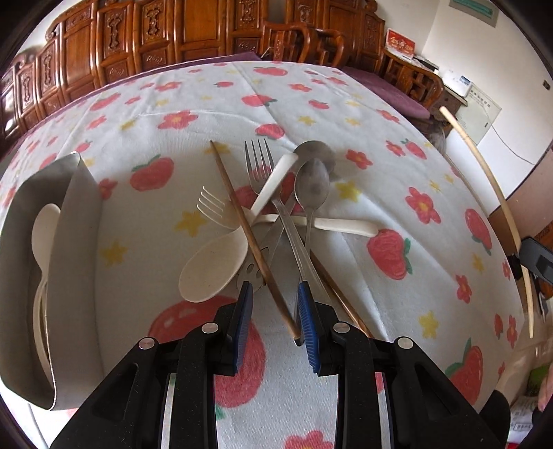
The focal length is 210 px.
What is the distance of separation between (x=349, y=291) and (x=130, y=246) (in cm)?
17.3

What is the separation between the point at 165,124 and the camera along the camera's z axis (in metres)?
0.226

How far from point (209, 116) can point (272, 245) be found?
0.206m

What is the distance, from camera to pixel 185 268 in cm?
12.3

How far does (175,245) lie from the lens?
147 millimetres

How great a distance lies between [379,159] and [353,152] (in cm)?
3.9

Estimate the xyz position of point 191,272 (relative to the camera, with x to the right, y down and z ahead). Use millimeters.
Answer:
(-52, 23, 123)

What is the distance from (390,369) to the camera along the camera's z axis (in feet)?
0.198

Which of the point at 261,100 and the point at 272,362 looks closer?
the point at 272,362

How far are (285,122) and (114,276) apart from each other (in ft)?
0.840

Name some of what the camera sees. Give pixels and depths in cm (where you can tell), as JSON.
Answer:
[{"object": "dark chopstick", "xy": [251, 238], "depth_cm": 14.8}, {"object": "tabletop", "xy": [380, 173], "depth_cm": 22.5}, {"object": "grey tray", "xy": [74, 276]}, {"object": "cream spoon", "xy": [43, 235]}]

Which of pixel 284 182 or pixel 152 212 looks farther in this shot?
pixel 284 182

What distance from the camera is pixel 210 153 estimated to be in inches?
7.96

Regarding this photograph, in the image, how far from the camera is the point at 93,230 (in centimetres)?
13.4

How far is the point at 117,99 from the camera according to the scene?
0.898ft

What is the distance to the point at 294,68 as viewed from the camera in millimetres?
410

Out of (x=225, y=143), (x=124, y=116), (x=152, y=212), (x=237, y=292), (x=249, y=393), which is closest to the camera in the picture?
(x=249, y=393)

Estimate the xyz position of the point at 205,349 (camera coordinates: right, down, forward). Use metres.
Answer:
(-0.025, 0.042, 0.066)
